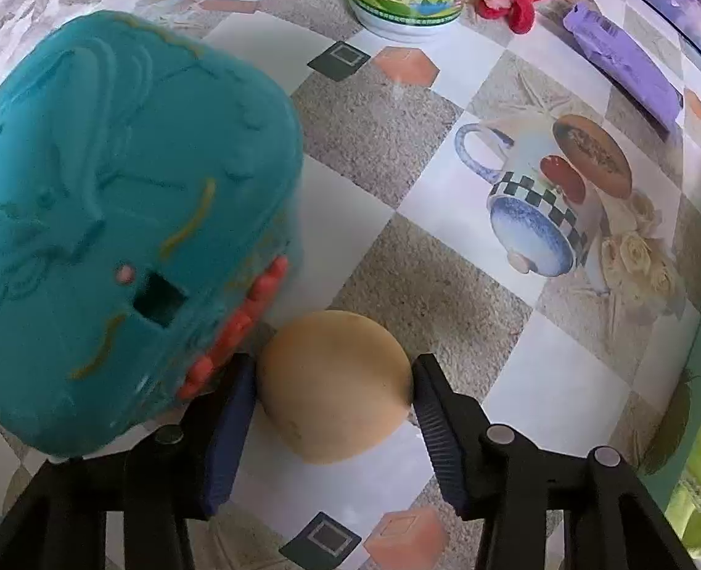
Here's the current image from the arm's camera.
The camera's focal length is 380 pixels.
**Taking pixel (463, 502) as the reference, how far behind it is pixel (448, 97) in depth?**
8.7 cm

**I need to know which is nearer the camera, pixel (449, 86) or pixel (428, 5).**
Pixel (428, 5)

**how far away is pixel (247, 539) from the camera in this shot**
11.4 cm

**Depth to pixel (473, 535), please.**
11.8 cm

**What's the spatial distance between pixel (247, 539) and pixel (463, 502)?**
9.1 cm

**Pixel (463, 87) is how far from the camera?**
15.6 cm

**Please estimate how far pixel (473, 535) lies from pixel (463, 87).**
19.3 cm

